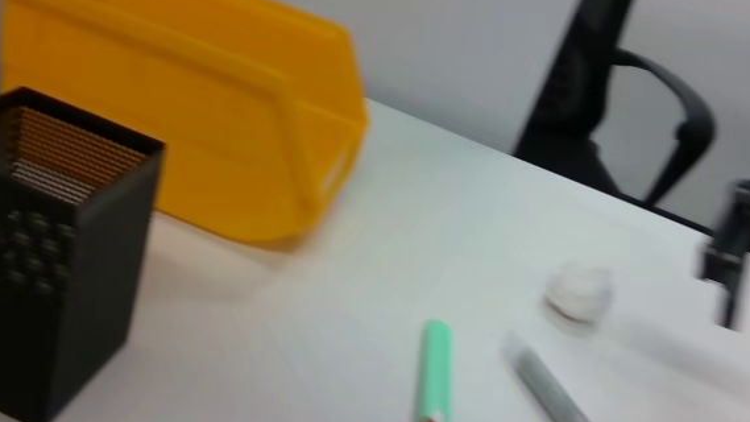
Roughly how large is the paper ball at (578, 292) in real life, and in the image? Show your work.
Actual span ≈ 3.8 cm
Edge pixels: (574, 321), (583, 265)
Span in pixels = √((583 - 574)² + (321 - 265)²) = 57 px
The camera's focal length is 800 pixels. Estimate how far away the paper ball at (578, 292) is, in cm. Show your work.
Distance from the camera = focal length · actual span / span in pixels = 800 · 3.8 / 57 = 53.3 cm
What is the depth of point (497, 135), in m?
0.83
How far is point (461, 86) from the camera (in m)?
0.81
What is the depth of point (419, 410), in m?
0.40
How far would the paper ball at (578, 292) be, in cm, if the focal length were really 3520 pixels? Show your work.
Distance from the camera = focal length · actual span / span in pixels = 3520 · 3.8 / 57 = 234.7 cm
